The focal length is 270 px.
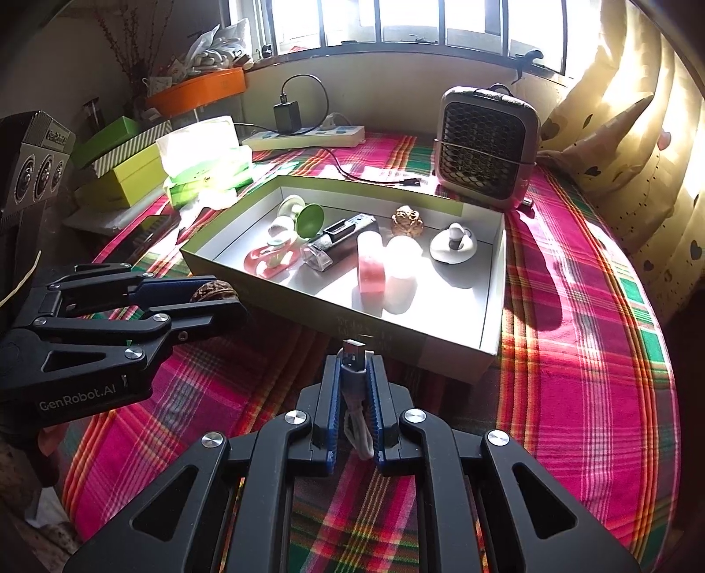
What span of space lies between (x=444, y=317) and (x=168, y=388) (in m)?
0.200

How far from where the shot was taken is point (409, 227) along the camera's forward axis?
0.705 ft

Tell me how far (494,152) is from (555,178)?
0.285 metres

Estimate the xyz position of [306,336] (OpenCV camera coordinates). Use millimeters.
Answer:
(-29, 27, 176)

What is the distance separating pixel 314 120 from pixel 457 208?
21.32 inches

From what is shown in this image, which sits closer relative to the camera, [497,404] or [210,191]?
[497,404]

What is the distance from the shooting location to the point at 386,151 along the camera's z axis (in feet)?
1.361

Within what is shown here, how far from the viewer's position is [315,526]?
0.317 ft

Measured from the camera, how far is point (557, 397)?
0.127 meters

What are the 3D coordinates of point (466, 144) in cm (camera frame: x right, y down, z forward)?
(12.5, -16.3, 24.1)

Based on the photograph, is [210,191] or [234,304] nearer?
[234,304]

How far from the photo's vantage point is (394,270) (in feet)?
0.684

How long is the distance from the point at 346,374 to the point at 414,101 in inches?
23.74

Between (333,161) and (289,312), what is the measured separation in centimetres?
30.5

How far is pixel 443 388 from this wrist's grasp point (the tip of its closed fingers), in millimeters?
58

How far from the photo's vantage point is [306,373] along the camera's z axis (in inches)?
6.22

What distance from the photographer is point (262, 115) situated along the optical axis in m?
0.598

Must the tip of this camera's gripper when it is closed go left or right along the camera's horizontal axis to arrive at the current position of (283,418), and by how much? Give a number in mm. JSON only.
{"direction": "left", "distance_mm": 22}

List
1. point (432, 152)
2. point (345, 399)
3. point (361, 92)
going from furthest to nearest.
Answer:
1. point (361, 92)
2. point (432, 152)
3. point (345, 399)

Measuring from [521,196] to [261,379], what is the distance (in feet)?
0.994

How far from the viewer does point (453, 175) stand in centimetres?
27.5

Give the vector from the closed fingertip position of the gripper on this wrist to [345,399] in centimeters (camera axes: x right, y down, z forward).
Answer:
(-0.3, 0.9, -1.5)

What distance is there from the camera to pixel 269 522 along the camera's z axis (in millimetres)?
40

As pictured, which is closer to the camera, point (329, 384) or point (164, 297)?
point (329, 384)

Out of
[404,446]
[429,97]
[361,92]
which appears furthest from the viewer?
[361,92]

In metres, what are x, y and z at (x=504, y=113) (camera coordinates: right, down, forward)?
(0.152, -0.180, 0.191)

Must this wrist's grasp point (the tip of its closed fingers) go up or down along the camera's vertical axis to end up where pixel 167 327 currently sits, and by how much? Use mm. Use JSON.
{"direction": "up", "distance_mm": 23}
